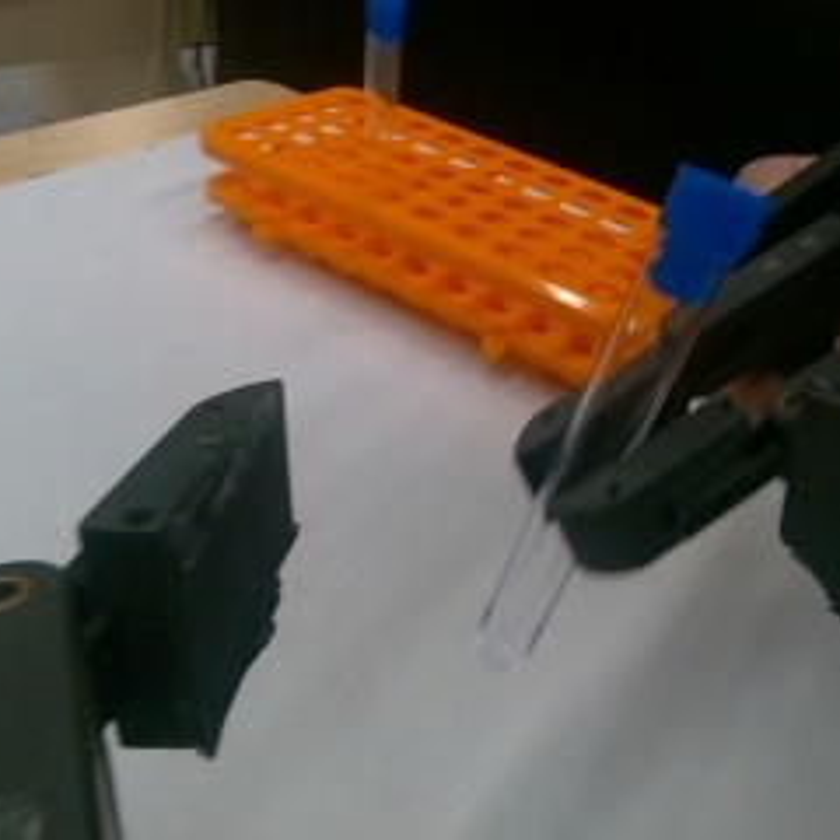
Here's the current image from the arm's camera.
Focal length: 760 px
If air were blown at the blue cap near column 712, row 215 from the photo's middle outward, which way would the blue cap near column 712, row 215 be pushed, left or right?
right
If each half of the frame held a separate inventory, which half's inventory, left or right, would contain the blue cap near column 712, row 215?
right
